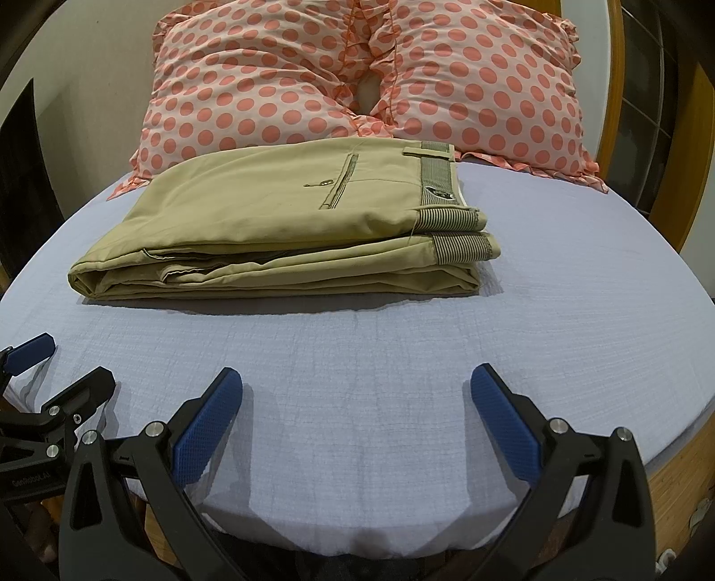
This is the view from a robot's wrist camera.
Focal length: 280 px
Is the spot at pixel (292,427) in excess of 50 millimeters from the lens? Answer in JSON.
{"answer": true}
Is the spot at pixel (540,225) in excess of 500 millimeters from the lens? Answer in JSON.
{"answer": false}
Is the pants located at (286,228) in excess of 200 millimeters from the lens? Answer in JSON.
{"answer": false}
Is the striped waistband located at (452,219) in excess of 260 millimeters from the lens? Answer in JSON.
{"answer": false}
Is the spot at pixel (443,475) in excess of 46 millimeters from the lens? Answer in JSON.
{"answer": true}
